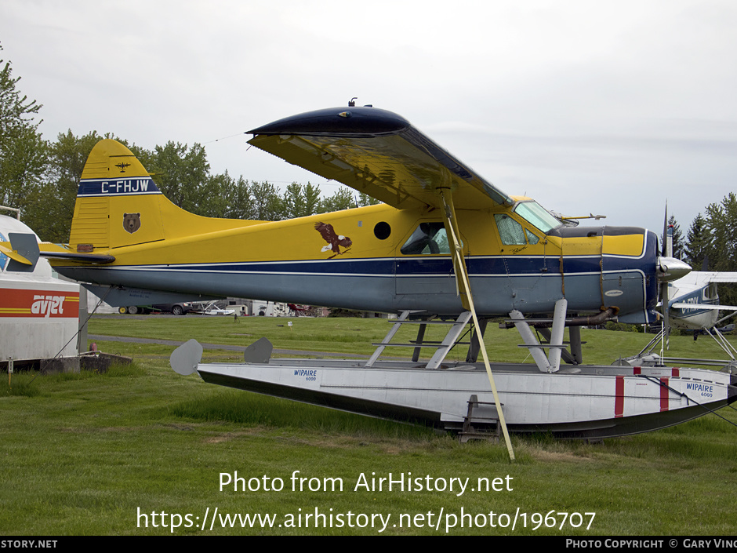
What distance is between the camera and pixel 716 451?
7.40m

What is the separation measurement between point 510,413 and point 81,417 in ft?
20.1

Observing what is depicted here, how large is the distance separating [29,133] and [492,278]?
3808cm

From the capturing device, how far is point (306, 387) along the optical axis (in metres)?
8.11

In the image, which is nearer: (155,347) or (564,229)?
(564,229)

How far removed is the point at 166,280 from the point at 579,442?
6.57 m

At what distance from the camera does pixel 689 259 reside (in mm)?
66121

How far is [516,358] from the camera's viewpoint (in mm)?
20949

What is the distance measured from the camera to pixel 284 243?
30.8 feet

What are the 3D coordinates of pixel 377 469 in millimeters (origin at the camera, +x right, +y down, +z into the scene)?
(91, 1955, 6130)

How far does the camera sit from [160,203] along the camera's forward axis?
399 inches

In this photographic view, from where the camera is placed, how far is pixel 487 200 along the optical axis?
843 cm

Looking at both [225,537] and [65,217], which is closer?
[225,537]

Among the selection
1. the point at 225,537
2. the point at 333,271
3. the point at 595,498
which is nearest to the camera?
the point at 225,537

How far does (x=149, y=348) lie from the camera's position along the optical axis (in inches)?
798

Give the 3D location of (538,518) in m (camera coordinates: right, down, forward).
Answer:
(1.30, 1.85, 4.63)

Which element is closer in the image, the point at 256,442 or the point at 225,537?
the point at 225,537

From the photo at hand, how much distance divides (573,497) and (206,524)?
3003 millimetres

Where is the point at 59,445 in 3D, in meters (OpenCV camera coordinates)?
(-3.61, 1.97, 7.05)

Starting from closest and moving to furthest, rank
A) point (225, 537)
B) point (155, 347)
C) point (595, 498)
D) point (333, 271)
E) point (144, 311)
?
1. point (225, 537)
2. point (595, 498)
3. point (333, 271)
4. point (155, 347)
5. point (144, 311)

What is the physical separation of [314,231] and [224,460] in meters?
4.04

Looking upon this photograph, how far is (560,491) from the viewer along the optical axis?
17.4ft

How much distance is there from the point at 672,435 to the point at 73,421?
8.55 m
